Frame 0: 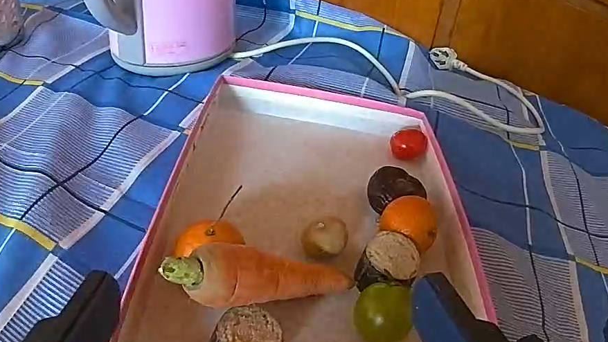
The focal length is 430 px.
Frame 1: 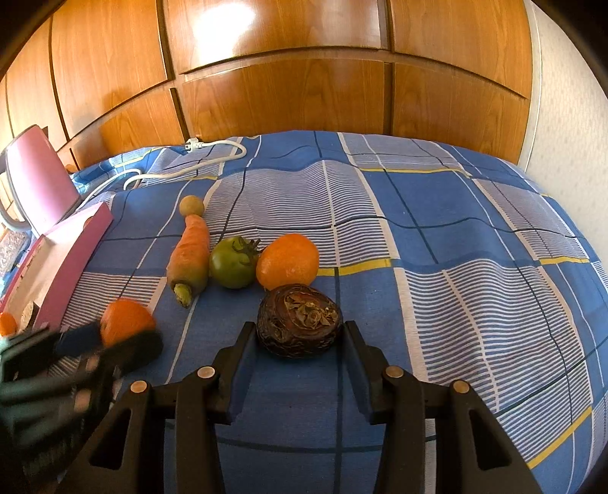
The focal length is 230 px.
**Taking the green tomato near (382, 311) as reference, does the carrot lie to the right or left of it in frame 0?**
Left.

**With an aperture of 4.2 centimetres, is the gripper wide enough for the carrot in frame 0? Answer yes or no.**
Yes.

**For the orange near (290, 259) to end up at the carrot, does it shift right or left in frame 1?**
Left.

